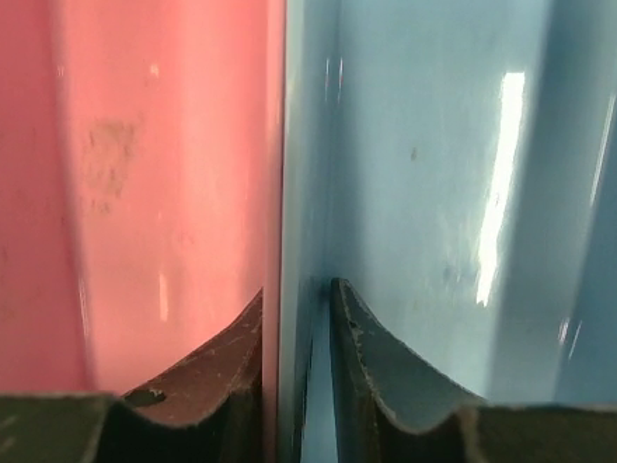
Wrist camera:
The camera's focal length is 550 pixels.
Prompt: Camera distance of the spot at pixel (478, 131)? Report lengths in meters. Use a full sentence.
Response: The distance from the camera to the spot at pixel (478, 131) is 0.145 meters.

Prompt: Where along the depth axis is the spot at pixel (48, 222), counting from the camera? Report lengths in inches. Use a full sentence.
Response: The spot at pixel (48, 222) has a depth from the camera of 6.2 inches.

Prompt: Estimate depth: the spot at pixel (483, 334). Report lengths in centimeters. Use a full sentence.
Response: The spot at pixel (483, 334) is at a depth of 16.2 centimeters.

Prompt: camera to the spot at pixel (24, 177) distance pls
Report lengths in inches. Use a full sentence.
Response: The estimated depth of the spot at pixel (24, 177) from the camera is 5.9 inches.

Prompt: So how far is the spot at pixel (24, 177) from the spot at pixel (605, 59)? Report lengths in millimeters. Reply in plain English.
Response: Straight-line distance, the spot at pixel (24, 177) to the spot at pixel (605, 59): 158 millimeters.

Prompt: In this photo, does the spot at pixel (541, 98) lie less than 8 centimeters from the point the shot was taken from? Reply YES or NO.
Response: NO.

